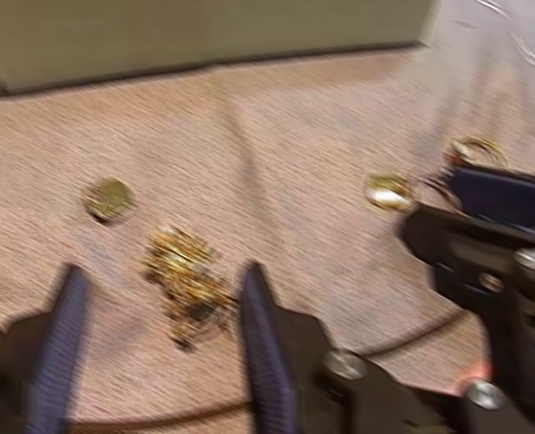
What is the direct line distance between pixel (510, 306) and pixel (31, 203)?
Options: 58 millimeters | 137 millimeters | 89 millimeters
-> 137 millimeters
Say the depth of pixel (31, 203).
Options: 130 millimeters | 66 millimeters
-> 130 millimeters
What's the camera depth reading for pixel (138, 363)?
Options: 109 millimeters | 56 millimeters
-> 109 millimeters
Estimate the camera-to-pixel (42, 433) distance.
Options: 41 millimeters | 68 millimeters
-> 68 millimeters
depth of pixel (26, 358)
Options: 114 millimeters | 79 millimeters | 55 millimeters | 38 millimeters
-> 79 millimeters
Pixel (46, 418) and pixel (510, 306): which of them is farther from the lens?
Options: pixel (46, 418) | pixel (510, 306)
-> pixel (510, 306)
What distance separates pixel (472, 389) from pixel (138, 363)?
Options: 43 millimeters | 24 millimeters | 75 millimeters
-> 75 millimeters
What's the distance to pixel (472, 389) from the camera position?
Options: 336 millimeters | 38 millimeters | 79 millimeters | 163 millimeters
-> 79 millimeters
